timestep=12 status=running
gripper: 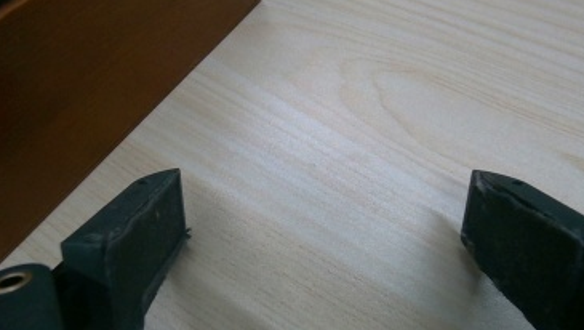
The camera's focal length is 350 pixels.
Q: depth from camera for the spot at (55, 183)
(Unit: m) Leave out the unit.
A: 0.102
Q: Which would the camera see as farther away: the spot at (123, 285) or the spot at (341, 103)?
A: spot at (341, 103)
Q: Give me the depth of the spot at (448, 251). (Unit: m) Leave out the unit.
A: 0.100
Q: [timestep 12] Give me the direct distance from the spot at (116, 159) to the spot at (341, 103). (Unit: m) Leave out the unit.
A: 0.080
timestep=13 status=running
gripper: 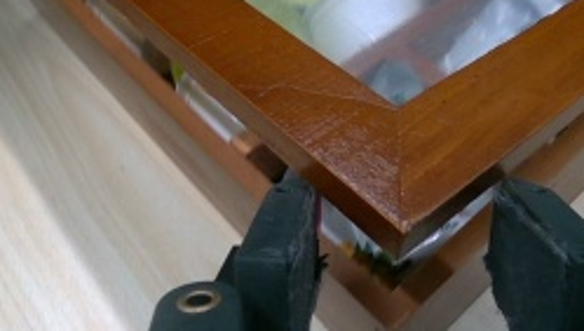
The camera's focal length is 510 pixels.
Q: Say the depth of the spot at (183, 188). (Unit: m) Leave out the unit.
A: 0.201
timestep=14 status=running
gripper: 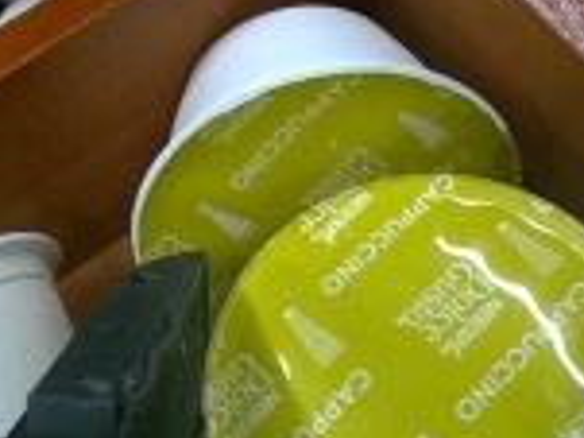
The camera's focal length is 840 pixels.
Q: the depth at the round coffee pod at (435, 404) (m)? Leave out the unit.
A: 0.091
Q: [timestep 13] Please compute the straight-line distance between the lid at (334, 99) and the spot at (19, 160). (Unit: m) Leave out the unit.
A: 0.167
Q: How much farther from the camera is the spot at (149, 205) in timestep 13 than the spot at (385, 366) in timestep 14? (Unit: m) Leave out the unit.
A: 0.105
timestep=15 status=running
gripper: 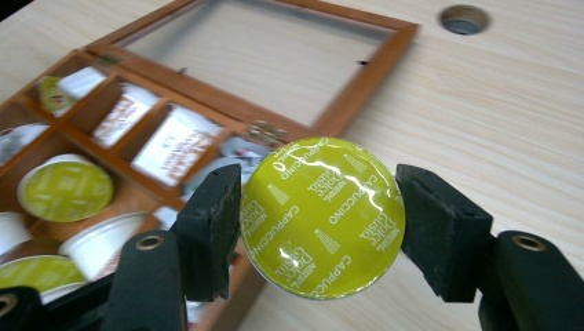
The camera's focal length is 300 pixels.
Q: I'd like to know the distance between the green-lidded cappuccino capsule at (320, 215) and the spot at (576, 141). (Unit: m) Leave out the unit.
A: 0.246
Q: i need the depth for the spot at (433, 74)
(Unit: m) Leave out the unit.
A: 0.272
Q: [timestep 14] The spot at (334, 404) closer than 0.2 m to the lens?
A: Yes
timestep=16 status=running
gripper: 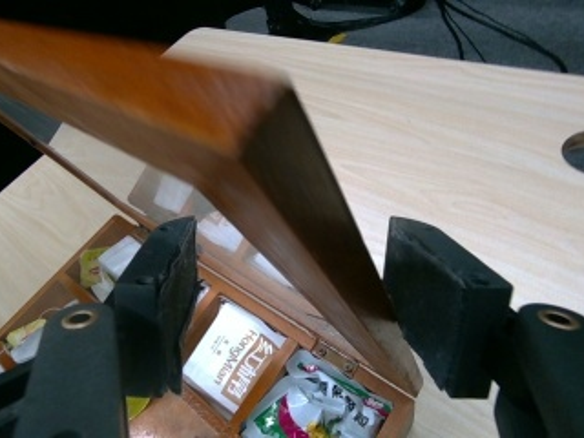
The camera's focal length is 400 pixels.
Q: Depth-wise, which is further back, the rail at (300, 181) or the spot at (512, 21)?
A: spot at (512, 21)
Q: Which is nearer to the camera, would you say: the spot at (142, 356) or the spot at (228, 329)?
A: spot at (142, 356)
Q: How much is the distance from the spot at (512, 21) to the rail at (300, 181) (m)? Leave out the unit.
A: 1.720
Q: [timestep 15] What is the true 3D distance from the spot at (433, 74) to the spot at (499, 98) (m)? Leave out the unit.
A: 0.057
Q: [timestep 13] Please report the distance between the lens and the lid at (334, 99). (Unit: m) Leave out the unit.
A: 0.102
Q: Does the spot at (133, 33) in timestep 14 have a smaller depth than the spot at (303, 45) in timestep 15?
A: Yes
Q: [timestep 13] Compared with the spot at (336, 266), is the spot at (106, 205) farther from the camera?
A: Yes
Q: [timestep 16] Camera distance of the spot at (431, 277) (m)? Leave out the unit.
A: 0.080
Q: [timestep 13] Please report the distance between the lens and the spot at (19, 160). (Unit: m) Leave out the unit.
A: 0.221
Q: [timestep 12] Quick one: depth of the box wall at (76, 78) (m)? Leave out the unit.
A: 0.092
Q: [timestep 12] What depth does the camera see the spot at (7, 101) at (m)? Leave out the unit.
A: 0.080
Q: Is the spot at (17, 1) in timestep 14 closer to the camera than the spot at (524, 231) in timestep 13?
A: No
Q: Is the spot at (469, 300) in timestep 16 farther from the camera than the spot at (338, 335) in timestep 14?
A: No
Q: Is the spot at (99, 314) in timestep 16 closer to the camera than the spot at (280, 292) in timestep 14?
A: Yes
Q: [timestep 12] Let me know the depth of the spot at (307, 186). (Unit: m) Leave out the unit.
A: 0.110
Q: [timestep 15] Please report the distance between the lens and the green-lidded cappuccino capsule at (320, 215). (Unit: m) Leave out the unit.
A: 0.087
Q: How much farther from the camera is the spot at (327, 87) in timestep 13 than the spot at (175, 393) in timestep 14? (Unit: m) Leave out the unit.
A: 0.027
